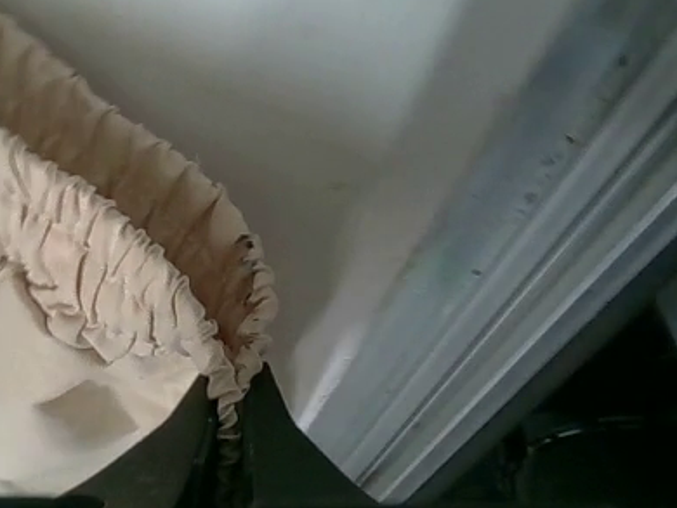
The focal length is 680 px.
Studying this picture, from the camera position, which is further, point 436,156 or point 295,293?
point 295,293

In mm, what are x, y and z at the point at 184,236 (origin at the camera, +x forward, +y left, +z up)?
(154, 35, 4)

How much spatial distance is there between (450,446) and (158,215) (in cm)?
14.8

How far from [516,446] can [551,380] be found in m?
0.03

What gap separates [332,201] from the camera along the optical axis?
6.86 inches

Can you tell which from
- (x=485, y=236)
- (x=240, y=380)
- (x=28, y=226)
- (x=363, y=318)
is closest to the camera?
(x=240, y=380)

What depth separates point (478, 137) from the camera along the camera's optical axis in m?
0.16

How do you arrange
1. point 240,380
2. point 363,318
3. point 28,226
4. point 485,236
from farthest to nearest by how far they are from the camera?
point 363,318 > point 485,236 > point 28,226 > point 240,380

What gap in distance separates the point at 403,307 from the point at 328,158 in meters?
0.06

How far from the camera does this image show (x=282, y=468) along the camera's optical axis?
86 mm

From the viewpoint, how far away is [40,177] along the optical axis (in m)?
0.15

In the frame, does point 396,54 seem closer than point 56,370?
Yes

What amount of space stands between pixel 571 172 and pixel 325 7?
0.226 feet

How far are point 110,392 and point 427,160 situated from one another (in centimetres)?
10.9

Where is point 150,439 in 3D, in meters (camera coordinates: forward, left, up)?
(0.096, 0.027, -0.027)

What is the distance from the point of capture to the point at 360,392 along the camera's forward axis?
0.758 ft

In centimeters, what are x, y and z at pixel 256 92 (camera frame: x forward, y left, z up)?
(15.4, 1.9, 3.6)

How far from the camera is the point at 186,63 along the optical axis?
0.492 ft

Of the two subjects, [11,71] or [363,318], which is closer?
[11,71]

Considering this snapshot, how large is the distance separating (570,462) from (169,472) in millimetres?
152

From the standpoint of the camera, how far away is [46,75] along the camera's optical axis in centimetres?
14.6

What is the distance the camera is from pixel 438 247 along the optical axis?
18.3 centimetres

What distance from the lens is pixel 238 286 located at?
0.489 feet
